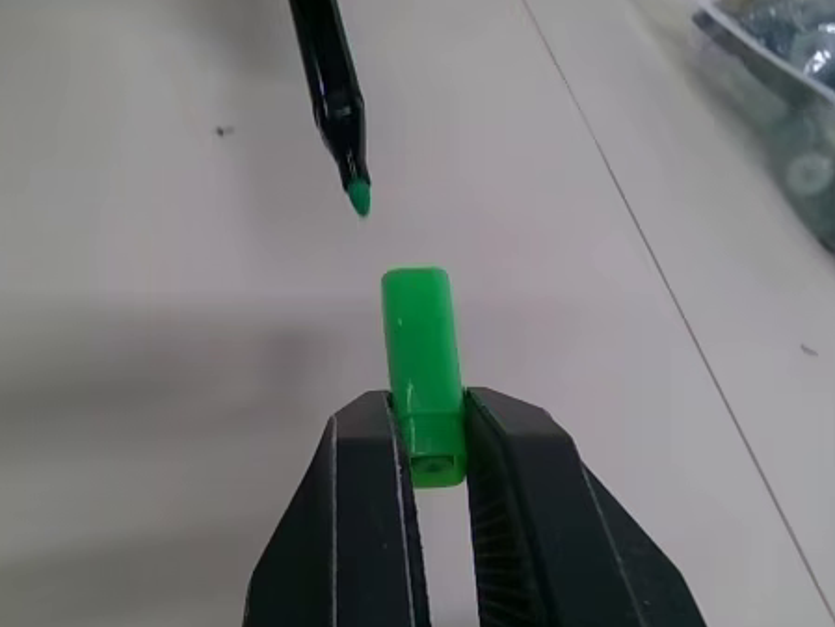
how long the cap at (421, 365) is? I need it in inches.
1.3 inches
Estimate the camera's range to the marker at (324, 62). I need it in inches.
7.1 inches
How far do you reckon the marker at (324, 62) is from the cap at (421, 365)? I need it in inches.
4.3 inches
